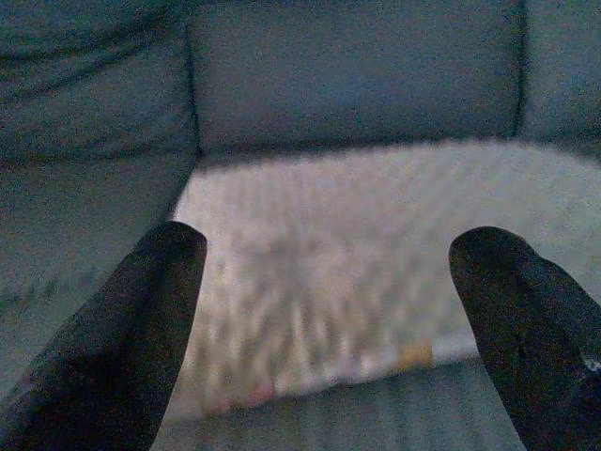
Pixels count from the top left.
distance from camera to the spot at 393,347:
233 millimeters
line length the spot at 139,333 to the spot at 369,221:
265 millimeters
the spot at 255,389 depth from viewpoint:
220 millimeters
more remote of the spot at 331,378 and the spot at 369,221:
The spot at 369,221
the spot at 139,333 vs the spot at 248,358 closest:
The spot at 139,333
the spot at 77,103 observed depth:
587 millimeters
